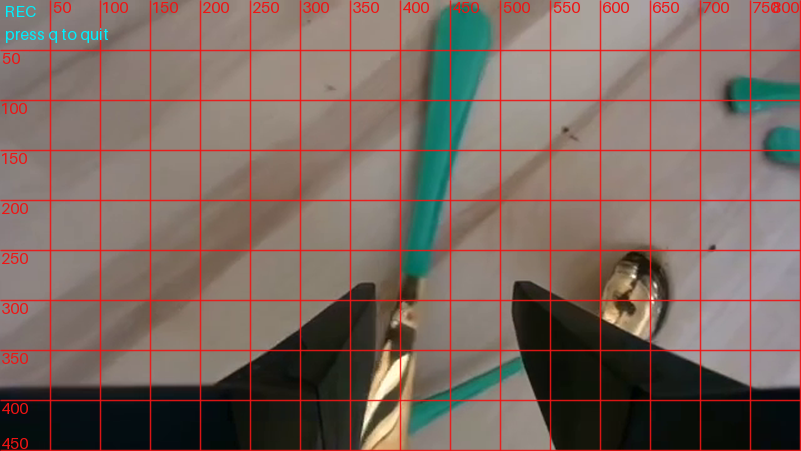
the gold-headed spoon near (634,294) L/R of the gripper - Right.
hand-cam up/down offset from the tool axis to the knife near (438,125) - 4 cm up.
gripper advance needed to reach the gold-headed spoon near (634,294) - 6 cm.
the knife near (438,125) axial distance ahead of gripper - 5 cm.
